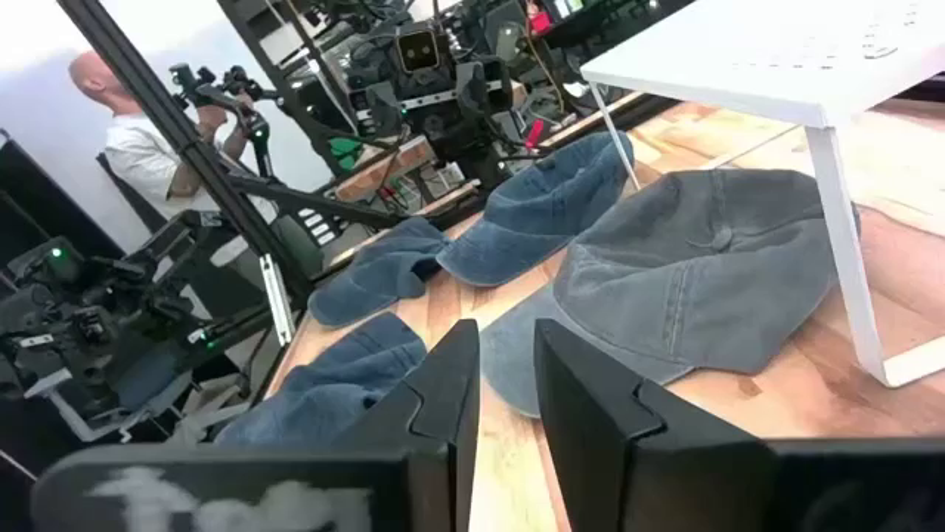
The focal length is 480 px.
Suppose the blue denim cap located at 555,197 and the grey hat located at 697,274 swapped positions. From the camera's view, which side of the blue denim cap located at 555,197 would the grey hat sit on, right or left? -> Left.
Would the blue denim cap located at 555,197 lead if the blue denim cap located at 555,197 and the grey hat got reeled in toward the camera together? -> No.
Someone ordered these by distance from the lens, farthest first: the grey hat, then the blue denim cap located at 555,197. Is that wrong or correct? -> Wrong.
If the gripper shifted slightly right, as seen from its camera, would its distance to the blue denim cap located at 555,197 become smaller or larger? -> Smaller.
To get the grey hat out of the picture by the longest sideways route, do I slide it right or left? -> Left.
